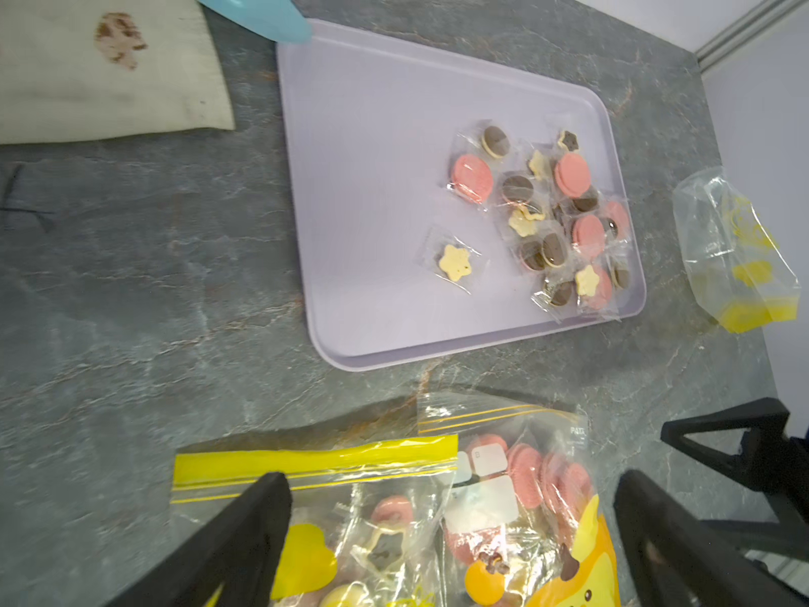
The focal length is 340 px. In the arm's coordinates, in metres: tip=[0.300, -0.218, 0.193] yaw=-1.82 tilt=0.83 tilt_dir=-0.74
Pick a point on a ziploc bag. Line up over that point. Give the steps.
Ziploc bag: at (530, 551)
Spot straight below the gripper: (333, 427)
Gap right in the picture ≈ 0.138 m
Gap up in the picture ≈ -0.084 m
Picture right, in the arm's axes = (cos(yaw), sin(yaw)) = (cos(-1.82), sin(-1.82)) = (-0.247, -0.969)
Picture up, in the arm's axes = (-sin(yaw), cos(yaw)) = (0.969, -0.247)
Move = gap right × picture right + gap up × picture up = 0.138 × (-0.247, -0.969) + (-0.084) × (0.969, -0.247) = (-0.115, -0.113) m
New position = tip + move = (0.300, -0.218) + (-0.115, -0.113) = (0.185, -0.331) m
Length of the move = √((-0.115)² + (-0.113)²) = 0.161 m
Lined up already (within 0.02 m)? 0.161 ≥ 0.02, so no
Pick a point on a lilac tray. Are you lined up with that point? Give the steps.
Lilac tray: at (381, 97)
Spot straight below the gripper: (333, 427)
Gap right in the picture ≈ 0.020 m
Gap up in the picture ≈ 0.262 m
Picture right, in the arm's axes = (cos(yaw), sin(yaw)) = (cos(-1.82), sin(-1.82)) = (-0.247, -0.969)
Picture up, in the arm's axes = (-sin(yaw), cos(yaw)) = (0.969, -0.247)
Move = gap right × picture right + gap up × picture up = 0.020 × (-0.247, -0.969) + 0.262 × (0.969, -0.247) = (0.249, -0.084) m
New position = tip + move = (0.300, -0.218) + (0.249, -0.084) = (0.549, -0.302) m
Length of the move = √(0.249² + (-0.084)²) = 0.263 m
Lined up (within 0.02 m)? 0.263 ≥ 0.02, so no
